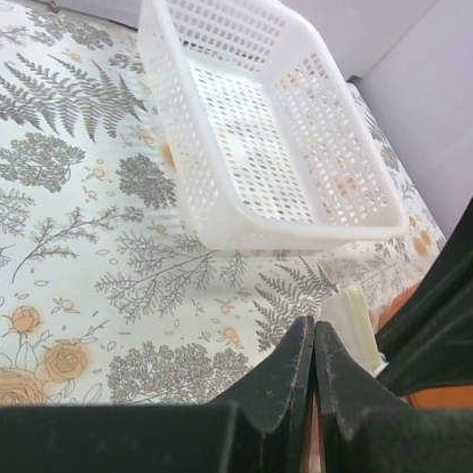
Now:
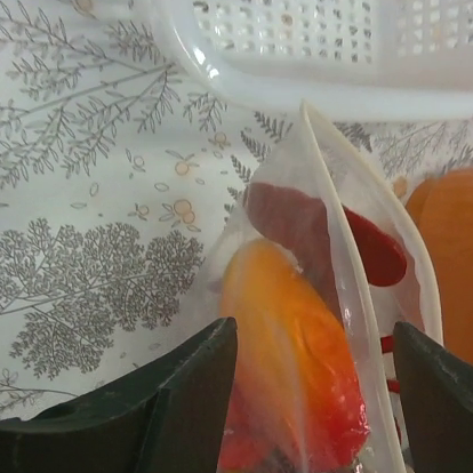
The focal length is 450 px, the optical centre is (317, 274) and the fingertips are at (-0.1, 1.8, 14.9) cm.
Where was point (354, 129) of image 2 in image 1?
[324, 281]
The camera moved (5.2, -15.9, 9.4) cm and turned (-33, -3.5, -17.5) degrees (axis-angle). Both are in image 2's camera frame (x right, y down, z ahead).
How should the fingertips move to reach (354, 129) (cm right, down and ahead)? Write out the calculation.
Match in image 1: (324, 281)
Lens distortion: small
Without the rotation = (324, 281) rotated by (33, 3.5, 17.5) degrees = (398, 3)
Parallax in y = 3 - 129 = -126 px
Pixels from centre = 3 - 274 = -271 px
Depth = (focal length * move down - pixels from centre * move ahead) / parallax = (450 * (-15.9) - (-271) * 9.4) / (-126) = (-7155 - (-2547.4)) / (-126) = -4607.6 / (-126) = 36.6 cm
Right of the camera = (x - centre x) * depth / focal length = (354 - 317) * 36.6 / 450 = 3.0 cm
Down from the camera = (y - centre y) * depth / focal length = (129 - 274) * 36.6 / 450 = -11.8 cm
From the fingertips = (right, down, depth) - fingertips = (3.0, -11.8, 36.6) - (-0.1, 1.8, 14.9) = (3.1, -13.6, 21.7) cm
Is that point where the fingertips would close? no
